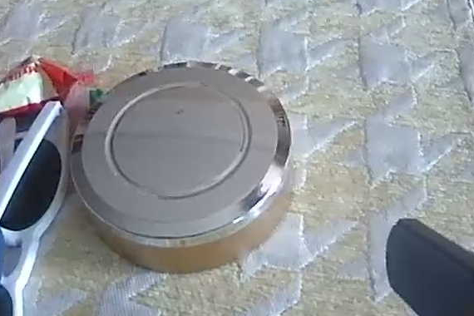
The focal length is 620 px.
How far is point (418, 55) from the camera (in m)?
0.25
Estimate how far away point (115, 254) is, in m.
0.21
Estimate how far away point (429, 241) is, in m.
0.10
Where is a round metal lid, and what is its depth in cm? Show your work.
Pixel: (180, 159)
Endpoints: (77, 186), (289, 124)
Size in the image = √((289 - 77)² + (186 - 124)²) = 221 px
Actual size ≈ 7.3 cm
Depth = focal length × actual size / size in the image = 620 × 7.3 / 221 = 20.5 cm
